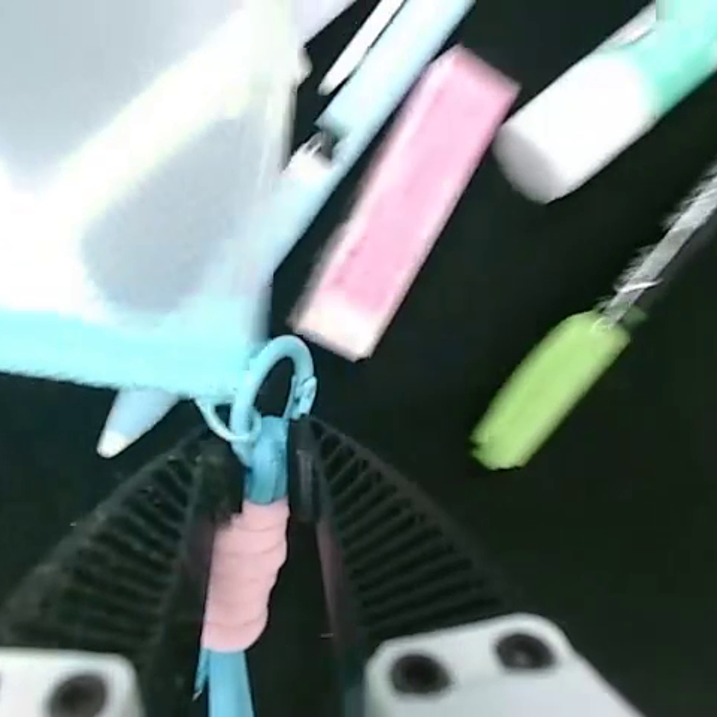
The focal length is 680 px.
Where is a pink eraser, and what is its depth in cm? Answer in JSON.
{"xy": [404, 202], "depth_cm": 14.2}
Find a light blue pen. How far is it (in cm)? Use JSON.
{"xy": [396, 67], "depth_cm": 14.2}
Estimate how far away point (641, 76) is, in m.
0.136
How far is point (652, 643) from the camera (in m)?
0.196
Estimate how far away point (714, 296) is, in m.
0.178
